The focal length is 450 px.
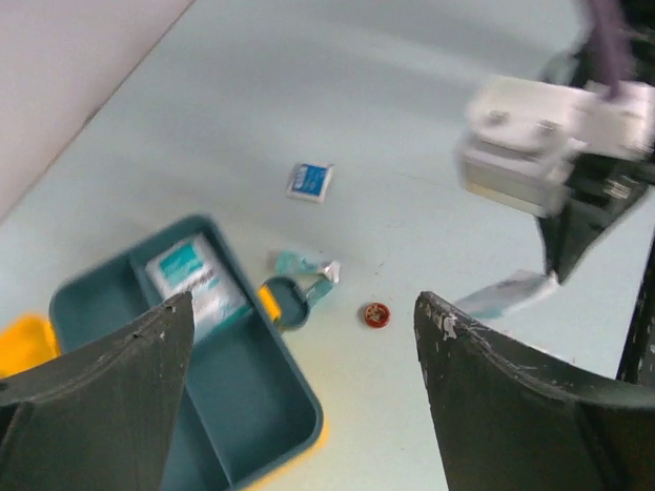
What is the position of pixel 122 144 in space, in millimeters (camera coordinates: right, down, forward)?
(-283, -139, 609)

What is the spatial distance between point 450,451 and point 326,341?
35.5cm

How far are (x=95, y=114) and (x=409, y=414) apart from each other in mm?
582

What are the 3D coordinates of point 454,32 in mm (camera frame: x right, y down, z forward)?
(177, -298, 638)

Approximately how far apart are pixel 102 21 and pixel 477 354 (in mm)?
685

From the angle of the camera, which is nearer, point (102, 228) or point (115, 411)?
point (115, 411)

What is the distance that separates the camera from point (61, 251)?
0.542 meters

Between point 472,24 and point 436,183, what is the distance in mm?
271

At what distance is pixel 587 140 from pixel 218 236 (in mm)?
291

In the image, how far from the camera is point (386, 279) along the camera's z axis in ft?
1.601

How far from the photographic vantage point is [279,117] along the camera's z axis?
602mm

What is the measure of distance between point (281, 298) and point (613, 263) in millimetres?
347

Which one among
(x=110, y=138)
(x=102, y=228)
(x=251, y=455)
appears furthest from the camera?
(x=110, y=138)

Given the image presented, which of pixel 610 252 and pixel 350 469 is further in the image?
pixel 610 252

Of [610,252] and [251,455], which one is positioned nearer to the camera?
[251,455]

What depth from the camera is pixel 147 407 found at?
0.104 metres

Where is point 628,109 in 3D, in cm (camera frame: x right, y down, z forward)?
(9.5, -4.3, 14.6)

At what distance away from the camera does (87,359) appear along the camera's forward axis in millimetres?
88

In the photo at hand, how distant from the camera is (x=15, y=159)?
0.549 m

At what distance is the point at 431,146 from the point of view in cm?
55.7

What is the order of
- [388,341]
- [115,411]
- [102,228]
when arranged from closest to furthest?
1. [115,411]
2. [388,341]
3. [102,228]

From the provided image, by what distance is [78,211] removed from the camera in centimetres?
56.7

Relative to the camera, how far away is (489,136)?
0.180m
